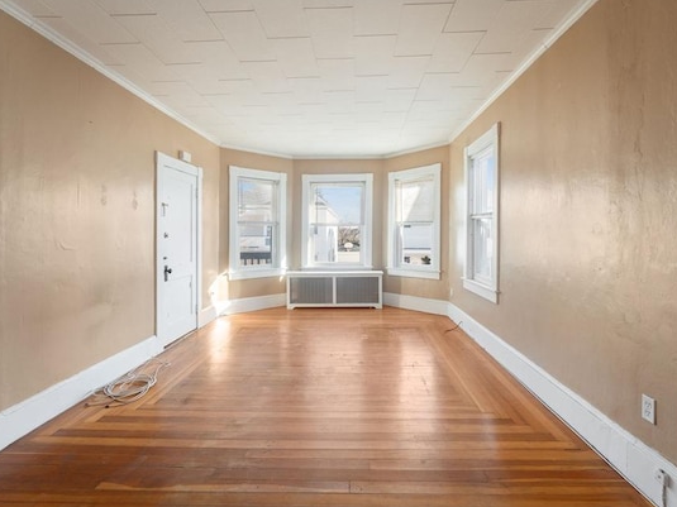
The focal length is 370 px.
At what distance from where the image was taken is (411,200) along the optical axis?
6017 millimetres

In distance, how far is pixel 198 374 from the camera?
334 centimetres

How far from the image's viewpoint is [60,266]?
2676mm

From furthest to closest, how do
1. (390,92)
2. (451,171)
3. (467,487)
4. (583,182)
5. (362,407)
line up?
(451,171) > (390,92) > (362,407) > (583,182) > (467,487)

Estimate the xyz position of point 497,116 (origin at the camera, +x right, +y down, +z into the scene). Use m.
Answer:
(1.55, -1.33, 3.54)

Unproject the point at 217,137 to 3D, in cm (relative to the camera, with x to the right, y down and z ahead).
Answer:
(-170, -164, 524)

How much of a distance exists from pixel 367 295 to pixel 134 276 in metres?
3.57

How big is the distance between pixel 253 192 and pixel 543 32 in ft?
14.9

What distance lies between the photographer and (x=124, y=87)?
335cm

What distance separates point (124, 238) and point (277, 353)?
1.82m

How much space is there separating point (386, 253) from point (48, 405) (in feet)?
15.7

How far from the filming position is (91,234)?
2.98m

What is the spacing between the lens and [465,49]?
2.70 metres

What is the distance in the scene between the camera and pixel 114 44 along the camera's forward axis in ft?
8.90

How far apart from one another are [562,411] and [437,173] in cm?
382

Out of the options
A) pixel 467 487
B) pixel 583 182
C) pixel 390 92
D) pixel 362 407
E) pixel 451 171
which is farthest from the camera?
pixel 451 171

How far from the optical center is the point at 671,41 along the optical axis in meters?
1.57

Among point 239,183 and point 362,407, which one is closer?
point 362,407

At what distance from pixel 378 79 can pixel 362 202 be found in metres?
3.28

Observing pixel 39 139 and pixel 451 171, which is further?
pixel 451 171

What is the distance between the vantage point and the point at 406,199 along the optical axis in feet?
20.0

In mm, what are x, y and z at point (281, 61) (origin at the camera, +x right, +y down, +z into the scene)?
(-441, -1504, 2896)

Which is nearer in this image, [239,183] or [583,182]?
[583,182]
